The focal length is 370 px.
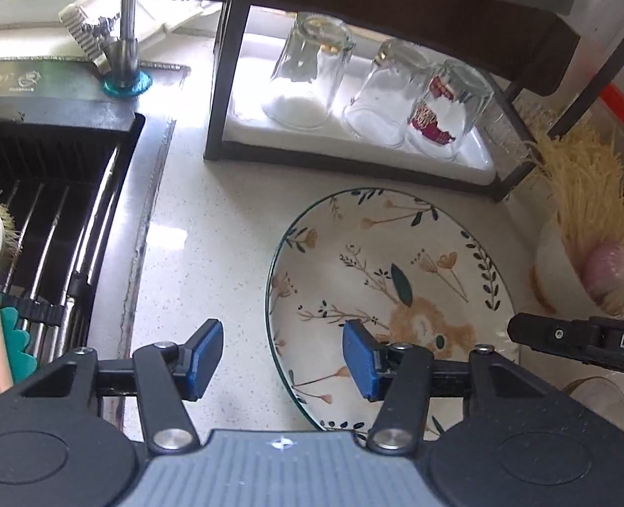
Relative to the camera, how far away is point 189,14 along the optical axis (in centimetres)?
28.6

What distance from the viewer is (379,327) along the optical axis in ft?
0.747

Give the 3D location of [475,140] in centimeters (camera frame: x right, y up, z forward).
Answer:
(17.6, 11.8, 35.8)

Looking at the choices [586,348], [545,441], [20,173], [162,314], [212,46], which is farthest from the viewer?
[212,46]

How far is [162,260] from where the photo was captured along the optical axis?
8.25 inches

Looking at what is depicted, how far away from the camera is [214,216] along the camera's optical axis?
236 mm

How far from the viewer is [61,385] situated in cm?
7.4

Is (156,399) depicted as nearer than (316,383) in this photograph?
Yes

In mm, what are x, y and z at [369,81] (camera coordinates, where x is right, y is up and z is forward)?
(50, 145, 290)

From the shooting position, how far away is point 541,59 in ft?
0.912

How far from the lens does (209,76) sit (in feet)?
1.001

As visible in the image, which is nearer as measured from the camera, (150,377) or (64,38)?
(150,377)

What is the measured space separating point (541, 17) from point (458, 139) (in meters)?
0.152

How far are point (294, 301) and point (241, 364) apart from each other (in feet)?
0.153

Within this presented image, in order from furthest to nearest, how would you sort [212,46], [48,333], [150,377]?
[212,46] → [48,333] → [150,377]

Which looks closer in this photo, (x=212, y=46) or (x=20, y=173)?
(x=20, y=173)

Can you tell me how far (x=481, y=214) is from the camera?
0.330 m

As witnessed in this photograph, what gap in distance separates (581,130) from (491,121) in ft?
0.391

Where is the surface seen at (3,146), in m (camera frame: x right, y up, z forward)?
(-0.265, 0.091, 0.230)

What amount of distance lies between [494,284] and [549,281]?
6.8 centimetres

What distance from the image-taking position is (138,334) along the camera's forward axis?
0.184 metres

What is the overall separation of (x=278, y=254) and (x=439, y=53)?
241 millimetres

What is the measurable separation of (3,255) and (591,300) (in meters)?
0.467
